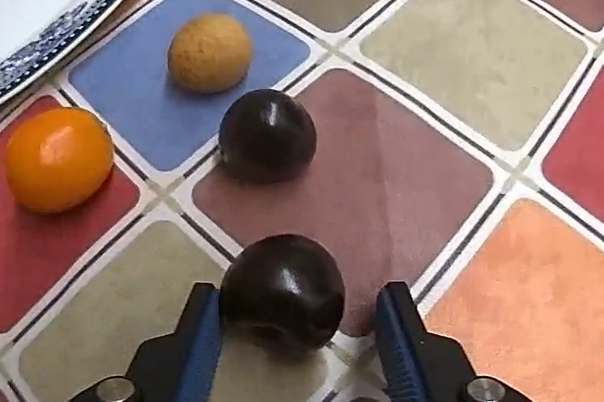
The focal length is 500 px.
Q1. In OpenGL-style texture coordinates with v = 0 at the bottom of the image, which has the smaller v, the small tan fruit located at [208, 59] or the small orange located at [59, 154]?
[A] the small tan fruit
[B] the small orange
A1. B

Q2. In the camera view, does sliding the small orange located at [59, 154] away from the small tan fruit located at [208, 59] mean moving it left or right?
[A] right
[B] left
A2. B

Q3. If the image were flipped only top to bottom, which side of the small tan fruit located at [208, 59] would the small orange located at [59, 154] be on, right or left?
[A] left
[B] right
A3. A

